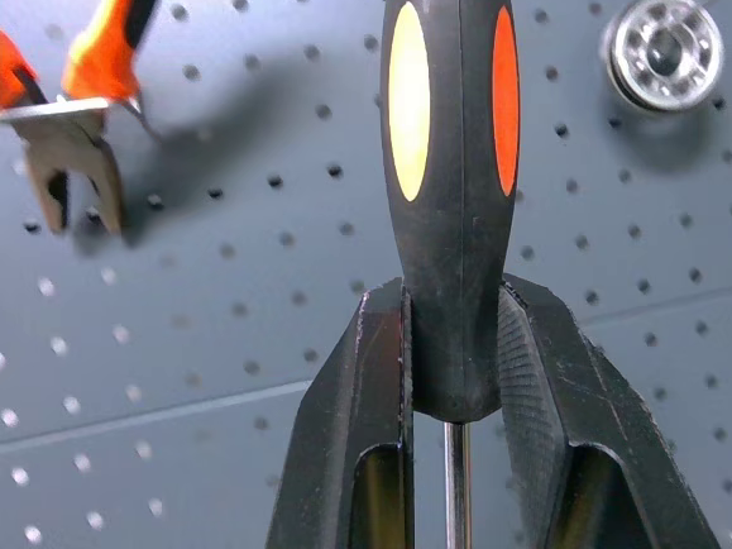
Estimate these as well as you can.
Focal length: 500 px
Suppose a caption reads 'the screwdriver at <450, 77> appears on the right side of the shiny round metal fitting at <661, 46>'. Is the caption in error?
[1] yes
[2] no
1
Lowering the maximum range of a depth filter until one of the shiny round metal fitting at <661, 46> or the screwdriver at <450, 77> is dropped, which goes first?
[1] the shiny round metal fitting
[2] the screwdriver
1
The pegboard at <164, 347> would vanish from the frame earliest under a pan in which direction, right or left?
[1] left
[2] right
2
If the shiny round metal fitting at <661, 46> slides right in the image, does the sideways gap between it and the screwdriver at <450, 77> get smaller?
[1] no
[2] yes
1
